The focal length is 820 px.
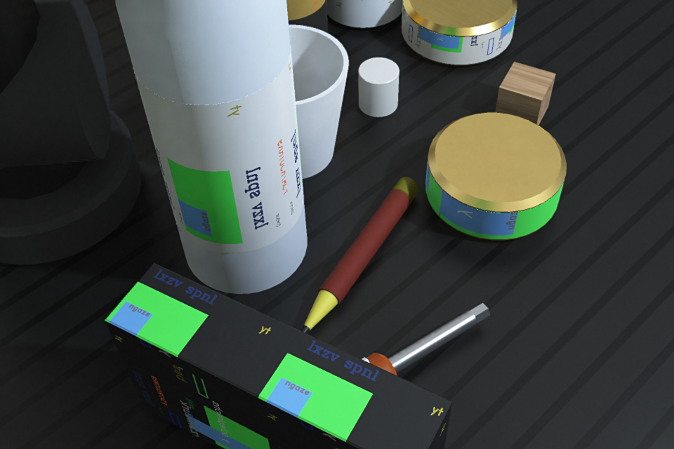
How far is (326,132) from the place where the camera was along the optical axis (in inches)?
20.42

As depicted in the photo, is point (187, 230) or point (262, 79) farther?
point (187, 230)

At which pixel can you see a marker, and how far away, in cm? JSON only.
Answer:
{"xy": [361, 250], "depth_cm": 48.9}

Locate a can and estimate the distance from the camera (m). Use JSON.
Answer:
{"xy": [495, 176], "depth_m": 0.496}

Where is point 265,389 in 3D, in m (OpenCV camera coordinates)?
(-0.030, 0.070, 0.350)

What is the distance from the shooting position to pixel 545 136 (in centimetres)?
51.7

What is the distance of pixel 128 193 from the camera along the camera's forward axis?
0.520 meters

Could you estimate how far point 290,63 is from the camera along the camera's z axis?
15.66 inches

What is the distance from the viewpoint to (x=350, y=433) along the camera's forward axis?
336 mm

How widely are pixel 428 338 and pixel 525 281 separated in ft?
0.263

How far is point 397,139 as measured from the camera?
56.8 cm

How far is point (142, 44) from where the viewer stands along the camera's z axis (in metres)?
0.357

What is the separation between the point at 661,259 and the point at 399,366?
18.1 centimetres

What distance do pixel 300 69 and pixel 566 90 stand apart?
196mm

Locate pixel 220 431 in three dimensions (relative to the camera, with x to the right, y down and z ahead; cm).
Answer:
(-5.8, 10.2, 40.6)

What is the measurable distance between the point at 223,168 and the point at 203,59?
0.068 m

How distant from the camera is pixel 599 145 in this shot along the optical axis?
0.559 metres

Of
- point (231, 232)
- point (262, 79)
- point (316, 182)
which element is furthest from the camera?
point (316, 182)

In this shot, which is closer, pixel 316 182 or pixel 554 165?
pixel 554 165
